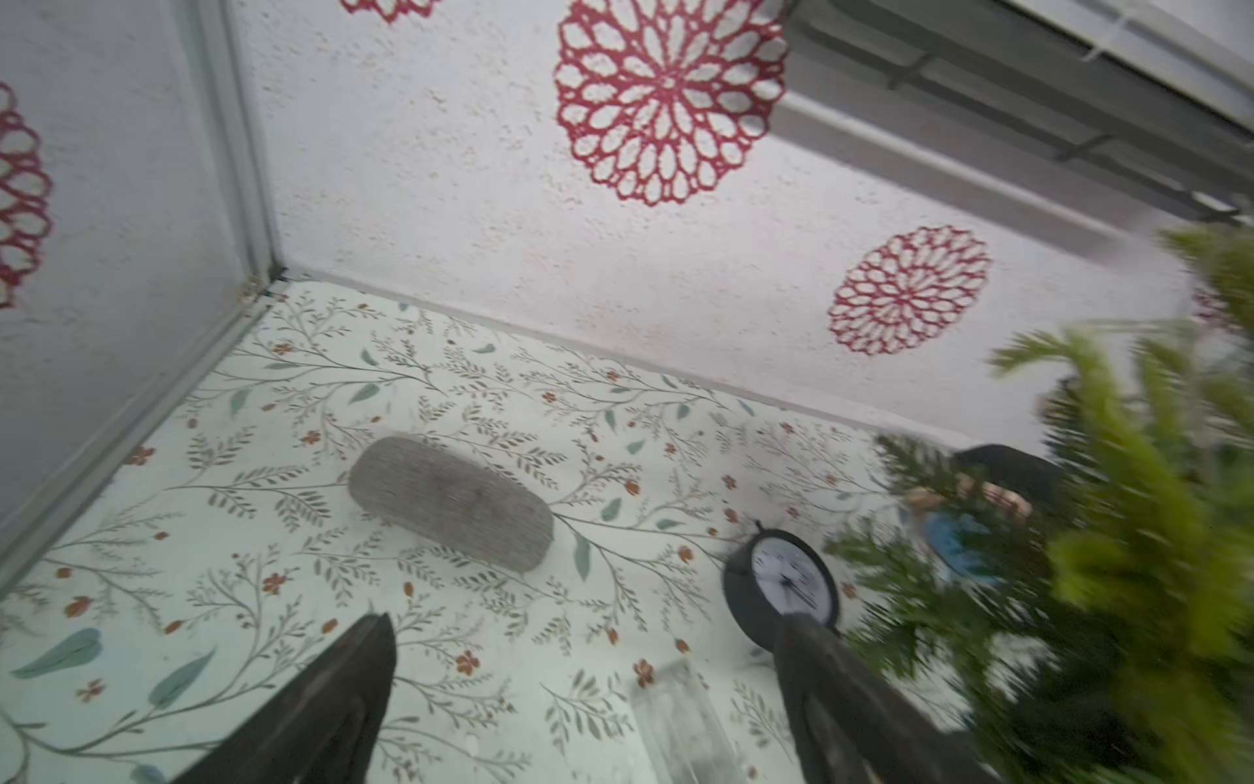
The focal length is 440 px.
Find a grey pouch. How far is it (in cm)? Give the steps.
Position in the image: (415, 485)
Edge pixels: (357, 461), (550, 542)
Span in the image = √((550 - 357)² + (542 - 461)²) = 209 px
Physical span ≈ 15.6 cm
Distance from the camera = focal length · physical span / span in the image = 440 · 15.6 / 209 = 32.8 cm
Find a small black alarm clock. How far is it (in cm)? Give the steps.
Position in the image: (777, 578)
Edge pixels: (727, 601), (825, 566)
Span in the image = √((825 - 727)² + (601 - 566)²) = 104 px
Physical span ≈ 9.2 cm
Distance from the camera = focal length · physical span / span in the image = 440 · 9.2 / 104 = 38.9 cm
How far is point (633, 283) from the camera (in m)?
0.532
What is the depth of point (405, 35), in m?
0.390
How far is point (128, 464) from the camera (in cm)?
31.3
